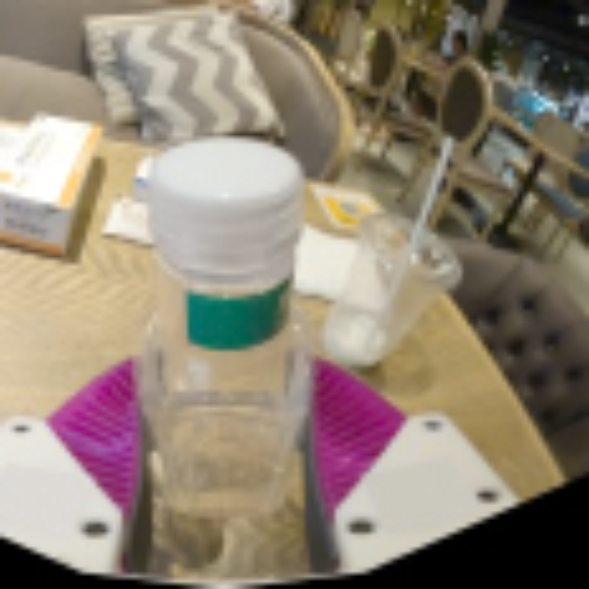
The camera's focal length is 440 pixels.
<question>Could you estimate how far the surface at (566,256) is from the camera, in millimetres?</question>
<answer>About 3287 millimetres</answer>
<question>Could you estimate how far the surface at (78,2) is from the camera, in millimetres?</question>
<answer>About 1013 millimetres</answer>
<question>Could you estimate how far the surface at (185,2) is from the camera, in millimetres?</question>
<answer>About 1131 millimetres</answer>
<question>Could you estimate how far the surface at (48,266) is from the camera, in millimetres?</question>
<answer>About 306 millimetres</answer>
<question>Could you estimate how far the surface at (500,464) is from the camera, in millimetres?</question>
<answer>About 329 millimetres</answer>
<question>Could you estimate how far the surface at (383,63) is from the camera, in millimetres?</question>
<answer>About 2576 millimetres</answer>
